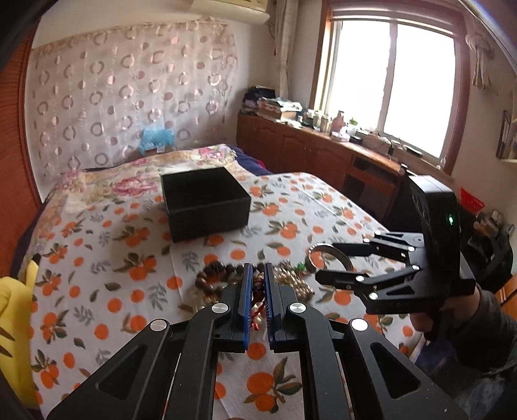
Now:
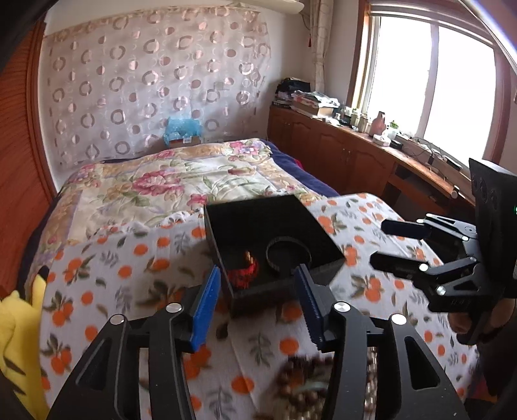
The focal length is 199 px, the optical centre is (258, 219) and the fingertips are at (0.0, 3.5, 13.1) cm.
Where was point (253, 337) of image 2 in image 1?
[186, 253]
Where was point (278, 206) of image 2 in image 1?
[211, 177]
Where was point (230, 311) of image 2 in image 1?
[172, 238]
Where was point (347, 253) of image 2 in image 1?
[269, 208]
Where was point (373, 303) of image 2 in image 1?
[287, 239]
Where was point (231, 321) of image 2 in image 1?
[173, 244]
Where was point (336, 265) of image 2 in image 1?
[244, 200]
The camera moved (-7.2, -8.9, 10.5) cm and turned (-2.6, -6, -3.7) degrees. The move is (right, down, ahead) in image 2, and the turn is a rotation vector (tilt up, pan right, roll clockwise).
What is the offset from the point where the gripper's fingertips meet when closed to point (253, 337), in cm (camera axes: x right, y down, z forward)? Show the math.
In image 1: (186, 253)
Lens distortion: too large to triangulate
Depth ≈ 17.5 cm
Right of the camera ≈ -0.5 cm
Down from the camera ≈ 11.8 cm
Offset = (right, down, depth) - fingertips = (-0.5, 11.8, 17.5) - (0.0, 3.5, 13.1) = (-0.5, 8.3, 4.4) cm
Is that point where the fingertips would close? no
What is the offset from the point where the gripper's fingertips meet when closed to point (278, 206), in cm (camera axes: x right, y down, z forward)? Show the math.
In image 1: (211, 177)
Lens distortion: small
With the camera's turn undone = (211, 177) rotated by (2.6, 6, 3.7) degrees = (235, 166)
Shift in x = 235 - 278 = -43 px
Pixels from centre = 235 - 258 = -23 px
Depth = (focal length · move right - pixels from centre · move ahead) / shift = (199 · (-7.2) - (-23) · 10.5) / (-43) = (-1432.8 - (-241.5)) / (-43) = -1191.3 / (-43) = 27.7 cm
Right of the camera = (x - centre x) · depth / focal length = (278 - 258) · 27.7 / 199 = 2.8 cm
Down from the camera = (y - centre y) · depth / focal length = (206 - 219) · 27.7 / 199 = -1.8 cm
Offset = (right, down, depth) - fingertips = (2.8, -1.8, 27.7) - (0.0, 3.5, 13.1) = (2.8, -5.3, 14.6) cm
Is that point where the fingertips would close? no
